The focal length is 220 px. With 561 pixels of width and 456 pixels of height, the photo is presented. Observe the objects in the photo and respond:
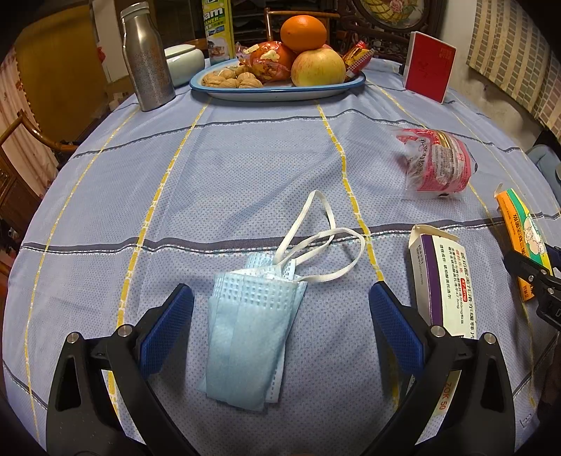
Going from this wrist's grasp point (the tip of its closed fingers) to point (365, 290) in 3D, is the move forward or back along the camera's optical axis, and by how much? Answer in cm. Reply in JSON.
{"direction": "back", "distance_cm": 2.0}

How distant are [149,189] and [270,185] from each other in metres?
0.107

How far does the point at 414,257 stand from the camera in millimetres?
107

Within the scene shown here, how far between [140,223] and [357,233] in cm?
15.5

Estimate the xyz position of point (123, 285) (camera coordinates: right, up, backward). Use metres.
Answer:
(-0.103, -0.040, -0.109)

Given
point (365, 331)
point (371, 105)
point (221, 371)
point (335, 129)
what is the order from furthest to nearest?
point (371, 105), point (335, 129), point (365, 331), point (221, 371)

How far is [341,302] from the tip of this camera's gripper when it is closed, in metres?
0.040

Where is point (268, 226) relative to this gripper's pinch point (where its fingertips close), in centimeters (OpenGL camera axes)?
(-0.8, 3.4, -0.7)

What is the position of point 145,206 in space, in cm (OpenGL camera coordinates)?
(-11.0, 1.4, -15.0)

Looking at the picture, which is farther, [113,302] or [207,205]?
[207,205]

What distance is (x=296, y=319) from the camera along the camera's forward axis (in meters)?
0.103

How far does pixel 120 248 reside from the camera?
0.126 metres

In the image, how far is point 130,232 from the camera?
0.135 metres

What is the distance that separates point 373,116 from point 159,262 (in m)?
0.273

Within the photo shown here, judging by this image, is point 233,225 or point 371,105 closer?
point 233,225

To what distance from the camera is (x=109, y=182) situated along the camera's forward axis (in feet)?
0.566

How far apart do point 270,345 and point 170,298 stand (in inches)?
2.14

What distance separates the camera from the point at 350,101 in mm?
242

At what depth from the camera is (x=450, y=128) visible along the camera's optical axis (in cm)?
24.3

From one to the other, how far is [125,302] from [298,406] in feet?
0.377

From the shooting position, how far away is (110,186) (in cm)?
16.9

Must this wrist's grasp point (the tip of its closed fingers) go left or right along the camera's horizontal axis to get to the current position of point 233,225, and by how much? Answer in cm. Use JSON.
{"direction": "left", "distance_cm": 3.1}

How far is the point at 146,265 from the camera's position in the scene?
0.119 metres

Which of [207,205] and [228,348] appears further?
[207,205]

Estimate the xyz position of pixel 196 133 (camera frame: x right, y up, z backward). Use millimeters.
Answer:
(-96, 101, -214)

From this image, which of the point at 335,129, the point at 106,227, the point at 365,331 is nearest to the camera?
the point at 365,331

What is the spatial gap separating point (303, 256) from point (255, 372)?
2.71 inches
